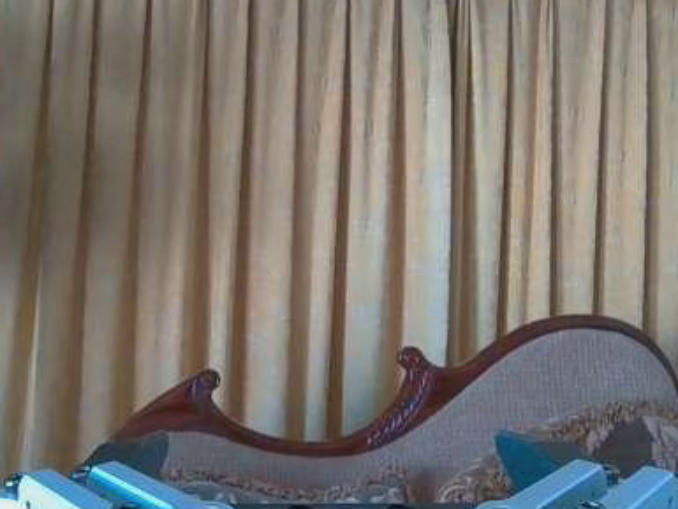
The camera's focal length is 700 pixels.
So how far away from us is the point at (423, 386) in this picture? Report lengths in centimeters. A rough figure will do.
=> The camera is 194 cm from the point at (423, 386).
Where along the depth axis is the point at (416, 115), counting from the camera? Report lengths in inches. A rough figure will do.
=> It's about 99 in away.
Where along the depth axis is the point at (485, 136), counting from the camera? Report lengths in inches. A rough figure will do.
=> Depth: 102 in.
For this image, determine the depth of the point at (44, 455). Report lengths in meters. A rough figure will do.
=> I'd say 2.24 m.
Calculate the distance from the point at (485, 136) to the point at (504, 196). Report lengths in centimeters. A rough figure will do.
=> Close to 23 cm.
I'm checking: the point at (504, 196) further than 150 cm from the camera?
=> yep
